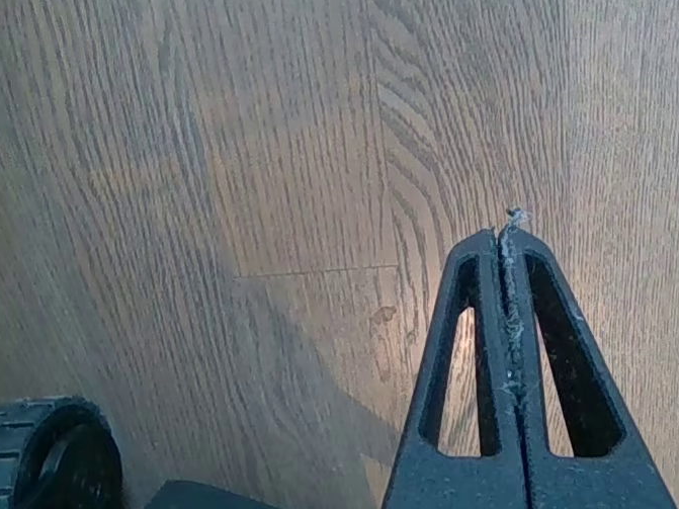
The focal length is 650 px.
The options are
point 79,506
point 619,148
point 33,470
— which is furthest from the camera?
point 79,506

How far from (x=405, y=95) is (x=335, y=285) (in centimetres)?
15.0

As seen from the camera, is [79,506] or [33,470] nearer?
[33,470]

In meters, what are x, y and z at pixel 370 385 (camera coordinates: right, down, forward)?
(0.026, 0.105, 0.523)

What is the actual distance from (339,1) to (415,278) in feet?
0.641

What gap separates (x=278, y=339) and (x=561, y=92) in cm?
27.9

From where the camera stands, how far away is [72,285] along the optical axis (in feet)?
1.743

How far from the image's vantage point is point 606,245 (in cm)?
44.5

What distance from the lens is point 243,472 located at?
1.890 ft

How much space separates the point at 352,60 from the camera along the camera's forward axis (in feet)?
1.418

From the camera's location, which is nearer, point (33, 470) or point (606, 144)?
point (606, 144)

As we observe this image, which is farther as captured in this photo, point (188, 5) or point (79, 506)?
point (79, 506)

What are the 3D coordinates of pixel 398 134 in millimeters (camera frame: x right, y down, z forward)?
(41, -81, 445)

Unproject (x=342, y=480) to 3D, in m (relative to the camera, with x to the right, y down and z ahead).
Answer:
(0.003, 0.195, 0.564)

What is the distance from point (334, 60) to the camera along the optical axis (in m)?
0.434

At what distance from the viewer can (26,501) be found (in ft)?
1.527

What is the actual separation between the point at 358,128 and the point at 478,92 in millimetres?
84

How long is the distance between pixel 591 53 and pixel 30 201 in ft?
1.323

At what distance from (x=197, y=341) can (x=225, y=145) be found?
16.0cm

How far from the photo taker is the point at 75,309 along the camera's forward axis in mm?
539

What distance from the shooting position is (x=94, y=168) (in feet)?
1.612

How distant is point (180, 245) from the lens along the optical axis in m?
0.504

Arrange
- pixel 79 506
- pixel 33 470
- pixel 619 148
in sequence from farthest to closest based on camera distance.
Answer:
pixel 79 506 → pixel 33 470 → pixel 619 148
